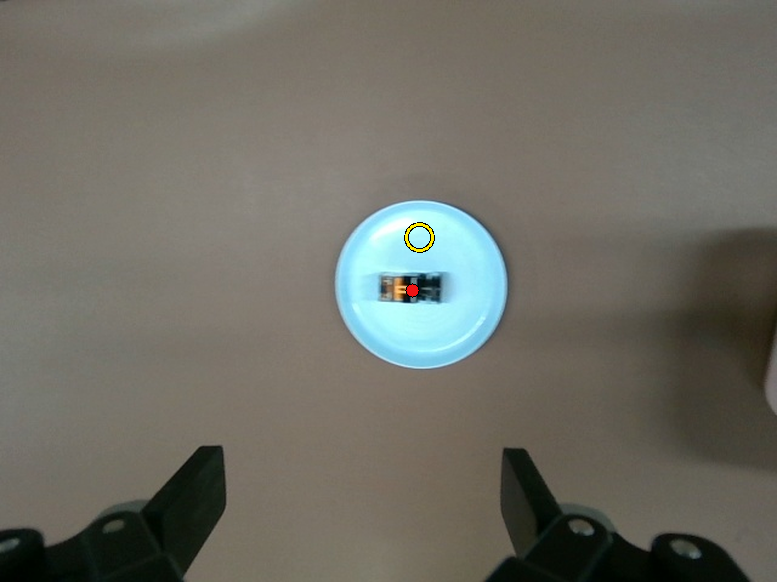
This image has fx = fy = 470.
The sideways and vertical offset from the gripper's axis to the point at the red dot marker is 3 cm to the right and 4 cm up.
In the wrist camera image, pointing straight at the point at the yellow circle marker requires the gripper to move up.
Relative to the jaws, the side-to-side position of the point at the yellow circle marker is 4 cm to the right.
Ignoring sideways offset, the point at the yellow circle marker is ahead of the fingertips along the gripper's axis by 36 cm.
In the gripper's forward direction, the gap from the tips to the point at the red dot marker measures 34 cm.
